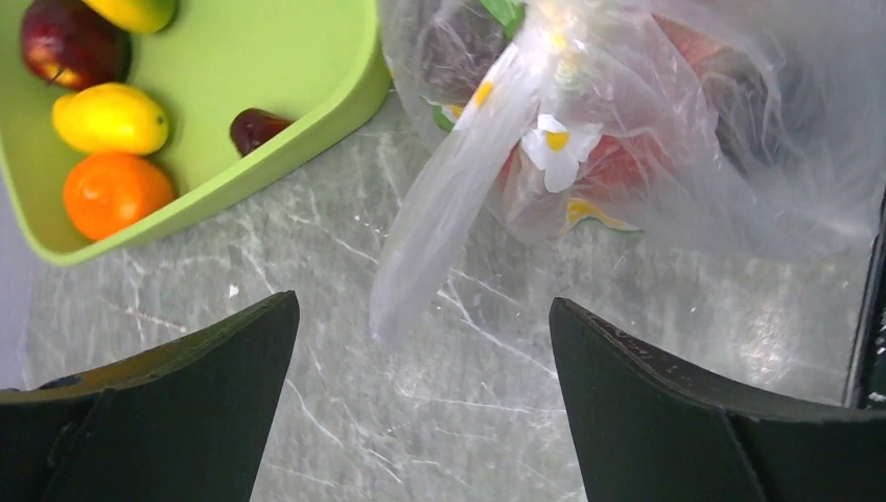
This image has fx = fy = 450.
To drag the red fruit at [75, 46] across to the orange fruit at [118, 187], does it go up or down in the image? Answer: down
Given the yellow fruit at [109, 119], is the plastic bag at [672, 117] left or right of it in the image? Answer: right
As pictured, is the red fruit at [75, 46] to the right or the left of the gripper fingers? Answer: left
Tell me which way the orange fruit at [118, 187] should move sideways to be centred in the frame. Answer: right
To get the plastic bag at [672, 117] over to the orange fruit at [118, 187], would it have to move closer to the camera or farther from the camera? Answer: farther
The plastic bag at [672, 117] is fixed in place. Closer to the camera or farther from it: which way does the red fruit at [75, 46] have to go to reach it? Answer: closer
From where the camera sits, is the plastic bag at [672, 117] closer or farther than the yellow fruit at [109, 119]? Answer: closer
